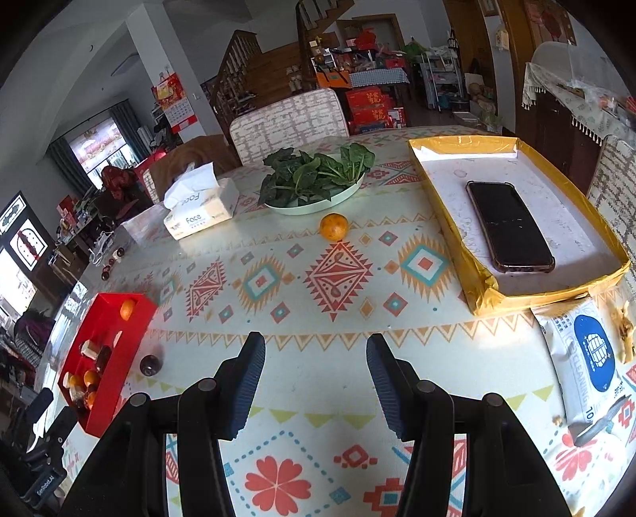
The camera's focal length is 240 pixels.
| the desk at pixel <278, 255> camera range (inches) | 12.2 |
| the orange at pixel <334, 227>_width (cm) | 3.4 |
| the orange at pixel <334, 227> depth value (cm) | 27.1 |
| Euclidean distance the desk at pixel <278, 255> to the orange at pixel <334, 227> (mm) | 83 |
